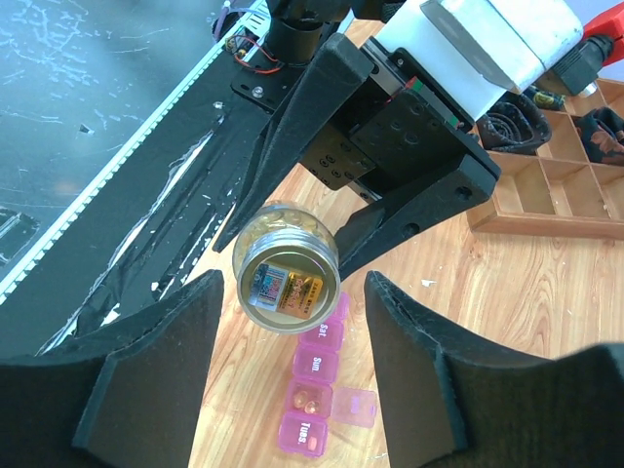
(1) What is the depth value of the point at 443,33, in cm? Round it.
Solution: 15
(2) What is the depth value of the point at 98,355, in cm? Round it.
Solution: 7
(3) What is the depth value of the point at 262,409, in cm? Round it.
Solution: 33
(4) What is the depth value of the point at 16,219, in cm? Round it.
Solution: 34
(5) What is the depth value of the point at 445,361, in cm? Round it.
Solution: 7
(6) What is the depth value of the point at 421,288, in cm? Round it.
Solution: 42
